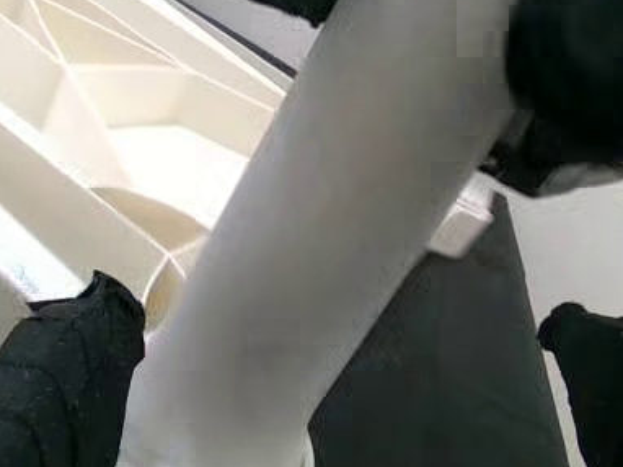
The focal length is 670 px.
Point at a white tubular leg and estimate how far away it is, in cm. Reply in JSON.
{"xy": [395, 108], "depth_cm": 12.3}
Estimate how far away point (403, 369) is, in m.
0.348
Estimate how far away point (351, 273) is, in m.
0.141
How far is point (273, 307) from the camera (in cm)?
14.4
